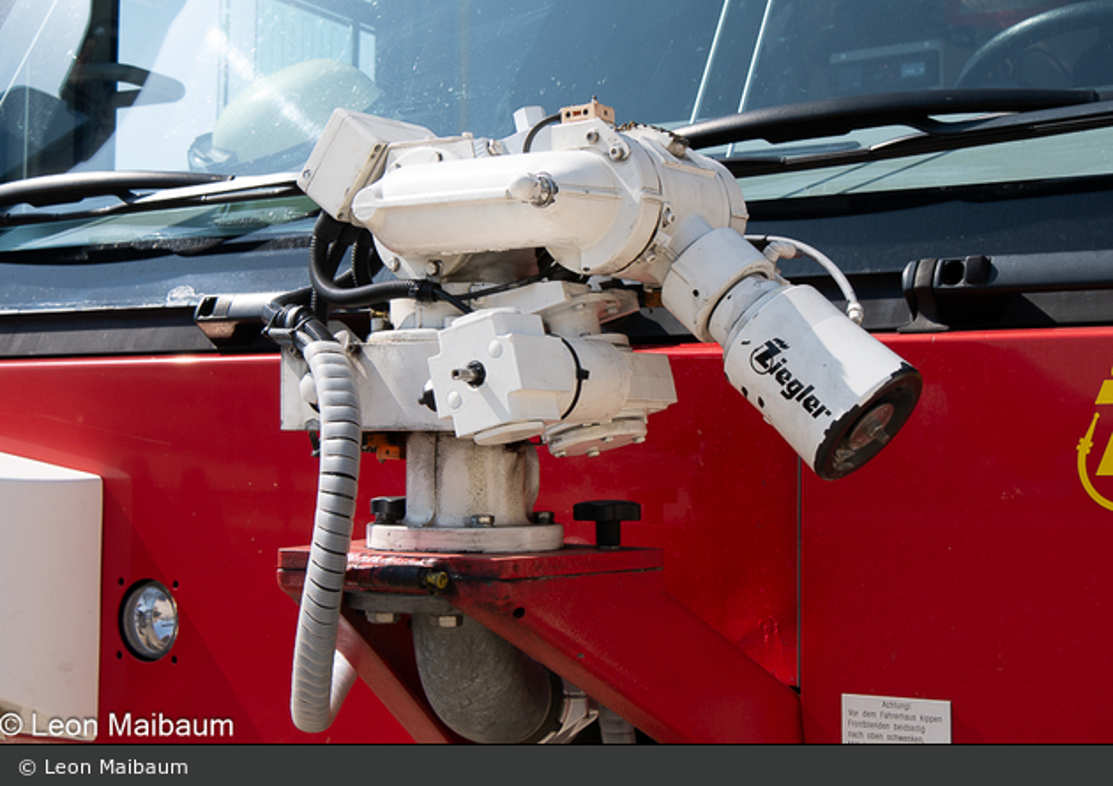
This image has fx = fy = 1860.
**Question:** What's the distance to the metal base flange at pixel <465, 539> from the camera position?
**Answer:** Maybe 196.5 cm.

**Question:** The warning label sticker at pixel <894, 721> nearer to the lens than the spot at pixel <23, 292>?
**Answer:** Yes.

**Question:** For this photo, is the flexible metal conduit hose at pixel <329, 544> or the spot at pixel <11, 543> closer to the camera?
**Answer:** It's the flexible metal conduit hose at pixel <329, 544>.

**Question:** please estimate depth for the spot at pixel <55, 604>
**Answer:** 237.2 cm.

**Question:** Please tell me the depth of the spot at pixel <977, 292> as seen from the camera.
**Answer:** Its depth is about 200.7 cm.

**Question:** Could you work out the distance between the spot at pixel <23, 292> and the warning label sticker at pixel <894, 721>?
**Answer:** Best guess: 137.1 cm.

